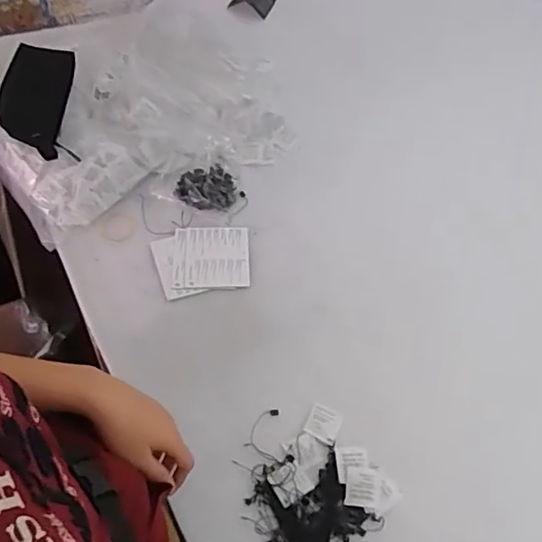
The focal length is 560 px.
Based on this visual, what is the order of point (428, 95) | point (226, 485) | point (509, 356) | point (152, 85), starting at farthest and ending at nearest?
point (428, 95) > point (152, 85) > point (509, 356) > point (226, 485)

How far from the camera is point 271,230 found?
2.706 feet

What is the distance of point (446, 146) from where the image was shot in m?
1.06

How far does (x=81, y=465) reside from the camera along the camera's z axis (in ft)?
1.49

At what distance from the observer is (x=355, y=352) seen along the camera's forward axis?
0.83m

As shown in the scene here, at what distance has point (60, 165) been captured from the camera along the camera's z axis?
0.80 meters

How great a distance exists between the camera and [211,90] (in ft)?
2.94

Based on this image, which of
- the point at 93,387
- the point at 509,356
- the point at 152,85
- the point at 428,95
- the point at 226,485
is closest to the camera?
the point at 93,387

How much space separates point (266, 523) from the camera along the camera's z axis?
62.4 cm

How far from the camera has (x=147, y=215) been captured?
83.2 cm

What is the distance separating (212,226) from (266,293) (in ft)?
0.43

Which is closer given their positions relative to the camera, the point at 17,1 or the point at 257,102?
the point at 257,102

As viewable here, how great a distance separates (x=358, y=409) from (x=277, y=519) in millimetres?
242

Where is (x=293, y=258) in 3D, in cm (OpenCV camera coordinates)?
(3.4, -1.8, 83.1)

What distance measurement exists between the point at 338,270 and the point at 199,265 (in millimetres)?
203

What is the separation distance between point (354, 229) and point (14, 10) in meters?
0.80

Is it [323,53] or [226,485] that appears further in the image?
[323,53]

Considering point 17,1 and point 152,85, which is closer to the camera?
point 152,85

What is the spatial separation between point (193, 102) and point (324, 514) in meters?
0.63

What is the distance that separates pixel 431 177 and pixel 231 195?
44.3 centimetres

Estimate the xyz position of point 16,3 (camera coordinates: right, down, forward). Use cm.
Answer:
(-49.4, -52.0, 108.5)

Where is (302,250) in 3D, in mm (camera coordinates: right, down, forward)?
(47, -30, 823)

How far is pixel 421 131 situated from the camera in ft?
3.53
